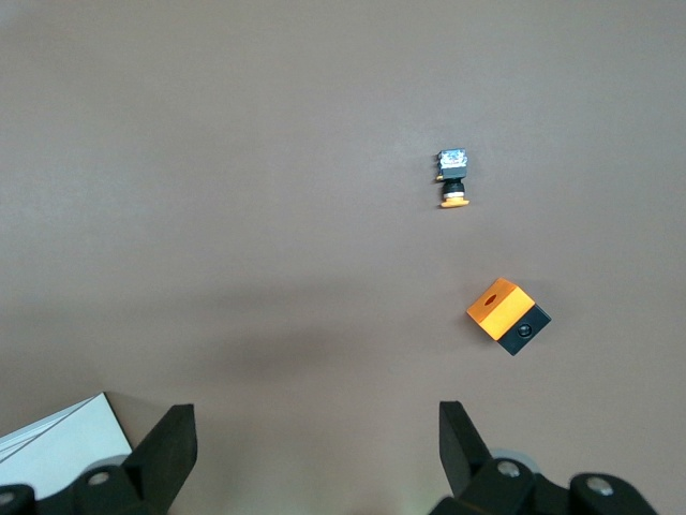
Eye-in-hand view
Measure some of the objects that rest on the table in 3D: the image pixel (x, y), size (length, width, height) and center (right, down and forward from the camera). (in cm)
- orange and black block: [505, 311]; [7.4, 7.2, 7.2]; [22.6, 7.7, 57.9] cm
- small toy figure: [451, 163]; [7.8, 3.9, 2.6]; [15.3, -11.1, 58.3] cm

